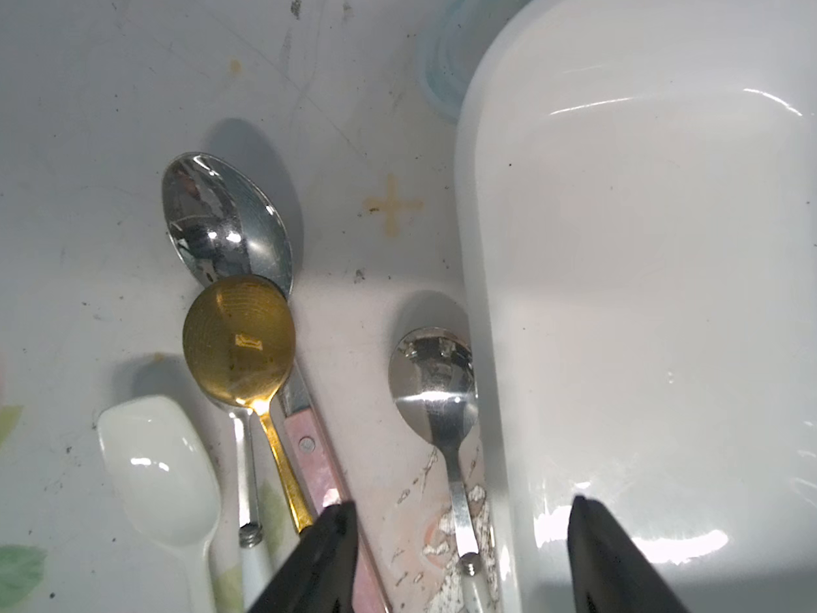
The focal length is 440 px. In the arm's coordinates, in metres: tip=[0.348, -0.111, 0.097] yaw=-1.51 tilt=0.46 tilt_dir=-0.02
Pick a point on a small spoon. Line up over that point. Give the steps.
Small spoon: at (438, 377)
Where the gripper would land: (459, 395)
Error right in the picture: about -0.008 m
Error up in the picture: about 0.007 m
Picture right, in the arm's axes = (cos(yaw), sin(yaw)) = (cos(-1.51), sin(-1.51)) = (0.061, -0.998)
Picture up, in the arm's axes = (-sin(yaw), cos(yaw)) = (0.998, 0.061)
Move = error right * picture right + error up * picture up = -0.008 * (0.061, -0.998) + 0.007 * (0.998, 0.061) = (0.006, 0.008) m
Goal = tip + move = (0.348, -0.111) + (0.006, 0.008) = (0.354, -0.103) m
Distance to move = sqrt(0.006^2 + 0.008^2) = 0.010 m
Lined up before the move (within 0.02 m)? 0.010 < 0.02, so yes
